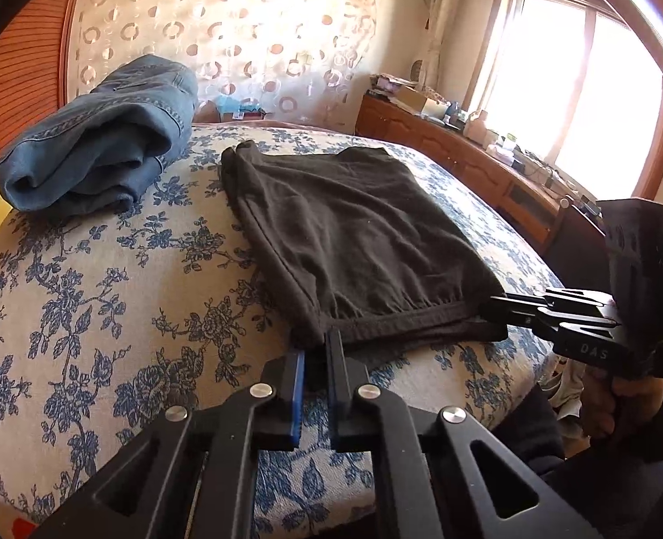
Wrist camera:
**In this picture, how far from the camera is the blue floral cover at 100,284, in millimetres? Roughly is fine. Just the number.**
130

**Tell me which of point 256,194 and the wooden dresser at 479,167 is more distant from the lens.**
wooden dresser at 479,167

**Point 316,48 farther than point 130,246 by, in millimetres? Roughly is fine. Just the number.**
1437

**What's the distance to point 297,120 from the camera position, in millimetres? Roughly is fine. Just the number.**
1967

